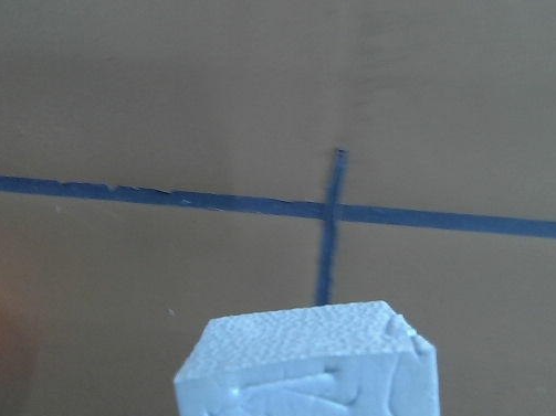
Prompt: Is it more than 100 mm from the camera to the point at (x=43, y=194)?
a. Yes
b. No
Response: a.

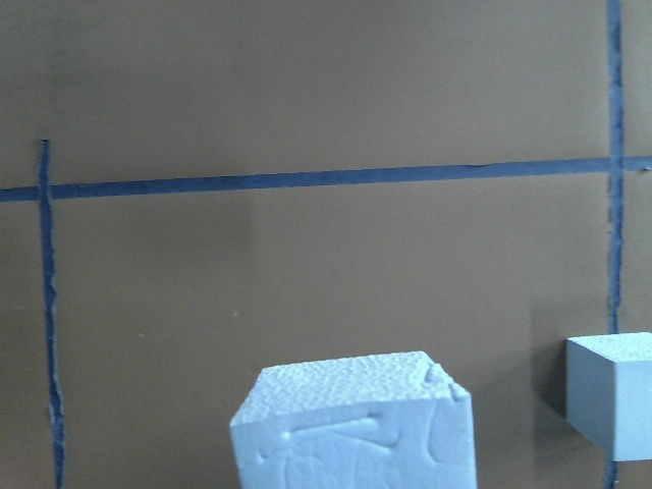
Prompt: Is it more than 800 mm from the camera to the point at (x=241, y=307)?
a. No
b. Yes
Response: a.

